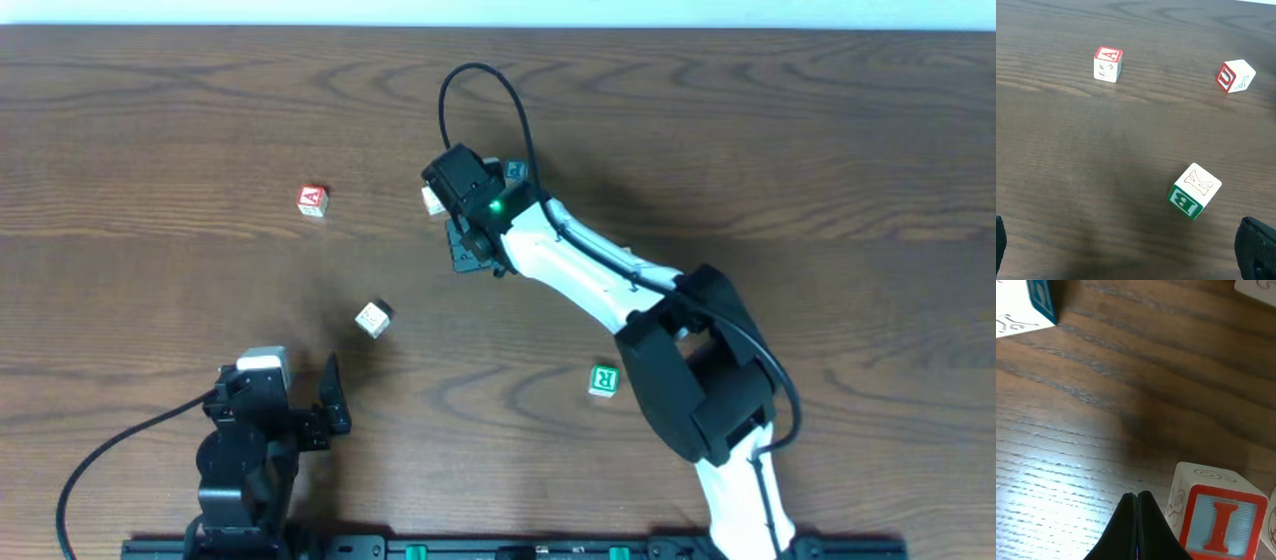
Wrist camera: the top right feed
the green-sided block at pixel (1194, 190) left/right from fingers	6 cm to the right
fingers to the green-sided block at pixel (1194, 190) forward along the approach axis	9 cm
